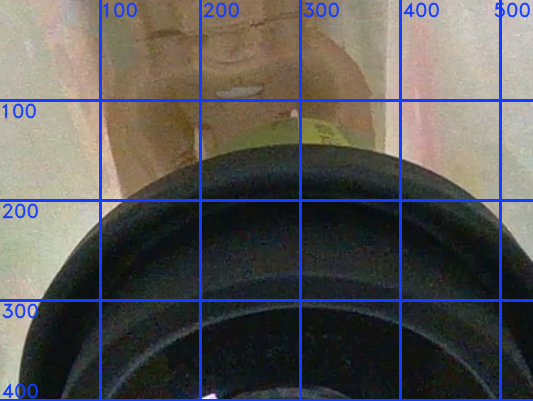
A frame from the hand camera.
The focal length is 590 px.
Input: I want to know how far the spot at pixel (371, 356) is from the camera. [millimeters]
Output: 75 millimetres
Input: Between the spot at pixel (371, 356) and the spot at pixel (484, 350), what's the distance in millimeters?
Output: 14 millimetres
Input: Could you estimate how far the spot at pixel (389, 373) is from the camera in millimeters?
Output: 76 millimetres
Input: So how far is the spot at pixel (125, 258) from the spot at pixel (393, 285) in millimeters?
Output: 40 millimetres
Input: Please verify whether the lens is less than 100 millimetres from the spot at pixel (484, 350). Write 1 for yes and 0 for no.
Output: 1
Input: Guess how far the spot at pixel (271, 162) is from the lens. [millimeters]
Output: 83 millimetres
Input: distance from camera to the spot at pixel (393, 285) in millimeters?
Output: 70 millimetres
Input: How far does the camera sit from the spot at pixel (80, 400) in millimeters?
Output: 75 millimetres
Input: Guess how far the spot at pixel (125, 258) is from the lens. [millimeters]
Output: 87 millimetres
